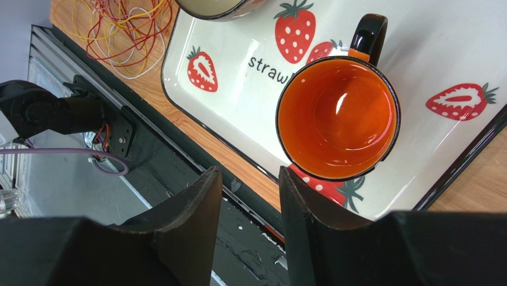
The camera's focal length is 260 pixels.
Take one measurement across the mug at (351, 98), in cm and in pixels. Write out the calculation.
Physical span: about 8.2 cm
Edge pixels: (277, 109), (394, 92)
Span in pixels = sqrt((394 - 277)^2 + (109 - 92)^2) = 118 px
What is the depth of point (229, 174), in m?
0.371
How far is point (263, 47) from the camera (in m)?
0.296
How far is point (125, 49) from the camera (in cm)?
42.5
